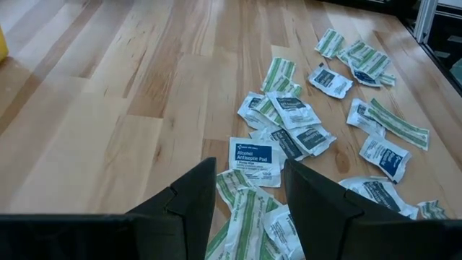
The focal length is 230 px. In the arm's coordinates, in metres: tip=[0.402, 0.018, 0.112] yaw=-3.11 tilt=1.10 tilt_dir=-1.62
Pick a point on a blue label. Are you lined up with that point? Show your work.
Blue label: at (250, 153)
Where the gripper would land if lowered vertically: (225, 241)
Error right in the image ≈ 0.023 m
Error up in the image ≈ 0.084 m
Image right, in the arm's axes = (cos(yaw), sin(yaw)) = (cos(-3.11), sin(-3.11)) = (-1.000, -0.032)
Image up, in the arm's axes = (-sin(yaw), cos(yaw)) = (0.032, -1.000)
Move = error right × image right + error up × image up = 0.023 × (-1.000, -0.032) + 0.084 × (0.032, -1.000) = (-0.020, -0.085) m
New position = tip + move = (0.402, 0.018) + (-0.020, -0.085) = (0.382, -0.067) m
Distance to move = √((-0.020)² + (-0.085)²) = 0.087 m
Lined up (within 0.02 m)? 0.087 ≥ 0.02, so no
